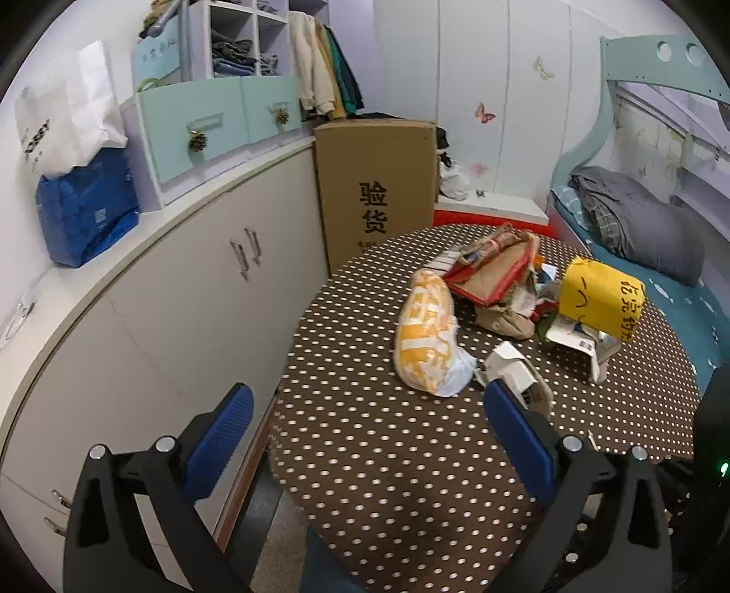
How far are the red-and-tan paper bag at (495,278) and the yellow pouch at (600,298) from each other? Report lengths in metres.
That's roughly 0.112 metres.
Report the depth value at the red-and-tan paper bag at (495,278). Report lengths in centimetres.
25.3 centimetres.
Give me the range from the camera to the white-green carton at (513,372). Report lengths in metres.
That's 0.191 metres.
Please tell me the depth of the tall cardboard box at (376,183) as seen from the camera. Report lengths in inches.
Somewhere near 38.4 inches.
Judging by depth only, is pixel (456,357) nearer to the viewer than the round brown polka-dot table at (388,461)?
no
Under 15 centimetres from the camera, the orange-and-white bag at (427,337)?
no
